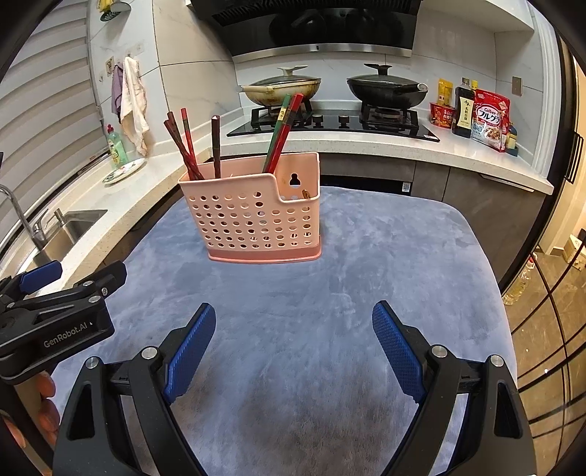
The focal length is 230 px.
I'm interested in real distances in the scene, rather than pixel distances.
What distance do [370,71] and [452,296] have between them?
3.573 feet

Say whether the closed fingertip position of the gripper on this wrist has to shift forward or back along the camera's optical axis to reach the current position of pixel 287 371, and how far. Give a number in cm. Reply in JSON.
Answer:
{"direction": "forward", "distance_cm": 9.2}

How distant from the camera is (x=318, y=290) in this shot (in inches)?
11.77

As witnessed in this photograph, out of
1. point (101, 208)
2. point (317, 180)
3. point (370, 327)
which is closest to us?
point (370, 327)

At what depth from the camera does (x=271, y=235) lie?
1.016 feet

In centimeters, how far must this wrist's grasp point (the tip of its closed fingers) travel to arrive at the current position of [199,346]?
5.9

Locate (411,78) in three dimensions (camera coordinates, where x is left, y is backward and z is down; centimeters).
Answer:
(-57.7, -77.9, -82.5)

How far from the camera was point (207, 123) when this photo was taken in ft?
2.720

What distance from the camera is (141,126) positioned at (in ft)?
2.004

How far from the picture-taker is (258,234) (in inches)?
12.16

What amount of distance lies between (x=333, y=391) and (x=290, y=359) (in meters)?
0.062

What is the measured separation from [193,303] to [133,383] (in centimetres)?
25.7

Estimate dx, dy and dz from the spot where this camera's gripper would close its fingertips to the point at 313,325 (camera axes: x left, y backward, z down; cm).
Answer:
(-2.2, -13.2, 5.9)

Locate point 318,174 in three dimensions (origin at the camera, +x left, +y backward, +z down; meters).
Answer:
(-0.032, -0.290, -0.095)

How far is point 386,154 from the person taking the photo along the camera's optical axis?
1.884ft

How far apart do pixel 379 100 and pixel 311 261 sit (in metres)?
0.677

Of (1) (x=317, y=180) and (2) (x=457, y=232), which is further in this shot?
(2) (x=457, y=232)

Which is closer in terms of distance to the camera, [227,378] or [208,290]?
[227,378]

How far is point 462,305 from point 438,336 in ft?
0.218

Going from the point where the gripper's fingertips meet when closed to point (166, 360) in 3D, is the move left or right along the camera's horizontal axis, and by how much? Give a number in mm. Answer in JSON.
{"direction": "left", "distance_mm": 51}

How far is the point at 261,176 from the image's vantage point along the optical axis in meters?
0.247

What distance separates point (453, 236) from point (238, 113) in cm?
117.0

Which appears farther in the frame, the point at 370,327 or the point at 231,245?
the point at 231,245

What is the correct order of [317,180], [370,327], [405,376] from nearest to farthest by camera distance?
[405,376] < [370,327] < [317,180]

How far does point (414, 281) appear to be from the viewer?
0.290m

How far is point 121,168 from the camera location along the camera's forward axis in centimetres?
69.5

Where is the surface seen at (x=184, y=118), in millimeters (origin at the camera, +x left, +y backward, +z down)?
(163, -271, -190)
